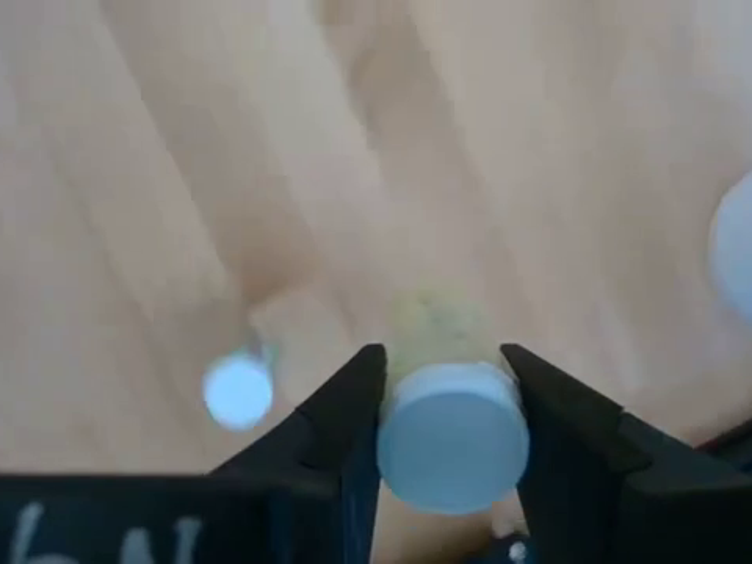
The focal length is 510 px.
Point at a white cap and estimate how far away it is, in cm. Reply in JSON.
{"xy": [240, 376], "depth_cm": 19.6}
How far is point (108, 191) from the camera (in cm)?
24.0
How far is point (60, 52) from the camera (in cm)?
23.1
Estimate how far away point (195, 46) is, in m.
0.240
